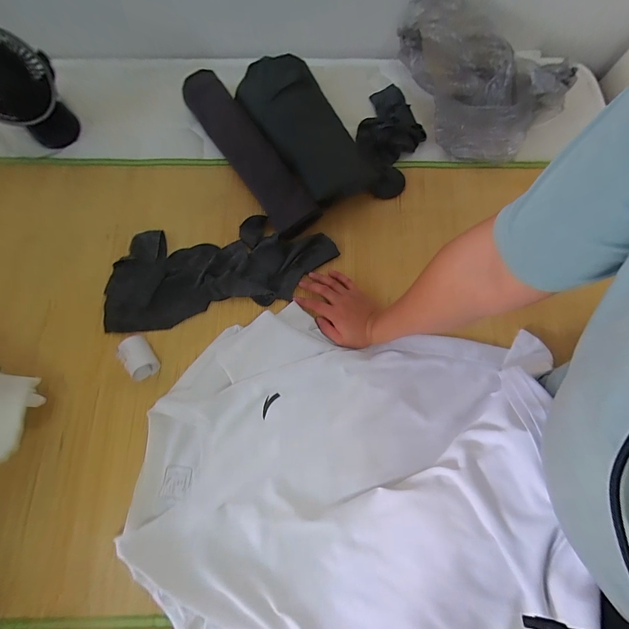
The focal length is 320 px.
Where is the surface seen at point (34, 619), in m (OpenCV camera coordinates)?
(-0.375, 0.409, 0.428)

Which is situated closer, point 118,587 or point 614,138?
point 614,138

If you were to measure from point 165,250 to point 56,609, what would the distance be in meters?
0.542

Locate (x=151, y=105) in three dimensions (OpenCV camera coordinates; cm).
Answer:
(-32.8, -42.1, 64.4)

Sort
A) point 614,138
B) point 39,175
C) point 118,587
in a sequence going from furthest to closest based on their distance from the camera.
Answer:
point 39,175, point 118,587, point 614,138

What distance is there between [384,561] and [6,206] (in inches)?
33.81

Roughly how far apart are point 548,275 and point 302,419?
38.2cm

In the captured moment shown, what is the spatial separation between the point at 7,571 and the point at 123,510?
0.515ft

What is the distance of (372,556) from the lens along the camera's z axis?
0.409m

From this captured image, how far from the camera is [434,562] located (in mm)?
371

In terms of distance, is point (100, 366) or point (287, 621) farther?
point (100, 366)

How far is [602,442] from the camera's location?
0.237 meters

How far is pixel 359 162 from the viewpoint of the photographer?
60.2 centimetres

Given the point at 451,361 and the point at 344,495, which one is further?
the point at 451,361

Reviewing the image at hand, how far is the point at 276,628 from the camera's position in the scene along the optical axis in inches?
16.18

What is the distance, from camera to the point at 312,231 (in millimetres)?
594

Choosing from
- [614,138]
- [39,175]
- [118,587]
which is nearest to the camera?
[614,138]

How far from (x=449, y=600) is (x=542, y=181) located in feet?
1.424

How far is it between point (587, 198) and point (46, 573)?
743 mm

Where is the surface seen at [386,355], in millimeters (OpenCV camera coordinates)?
(123, 70, 544)

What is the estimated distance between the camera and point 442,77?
2.220ft

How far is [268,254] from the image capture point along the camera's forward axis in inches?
22.05

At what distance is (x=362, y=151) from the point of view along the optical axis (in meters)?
0.612
